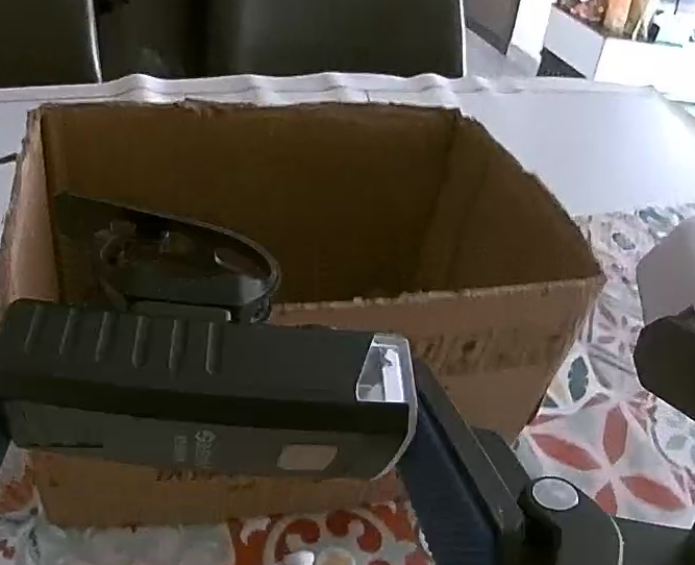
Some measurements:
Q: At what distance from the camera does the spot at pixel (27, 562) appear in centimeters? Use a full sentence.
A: The spot at pixel (27, 562) lies at roughly 25 cm from the camera.
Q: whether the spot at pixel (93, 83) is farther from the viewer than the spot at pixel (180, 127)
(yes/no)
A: Yes.
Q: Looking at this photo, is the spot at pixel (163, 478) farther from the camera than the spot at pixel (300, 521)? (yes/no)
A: No.
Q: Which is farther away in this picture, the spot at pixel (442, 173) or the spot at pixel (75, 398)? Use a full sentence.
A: Comparing how far the spot at pixel (442, 173) and the spot at pixel (75, 398) are from the camera, the farther is the spot at pixel (442, 173).
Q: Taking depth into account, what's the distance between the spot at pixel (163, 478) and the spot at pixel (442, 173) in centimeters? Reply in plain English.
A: Straight-line distance, the spot at pixel (163, 478) to the spot at pixel (442, 173): 22 cm.
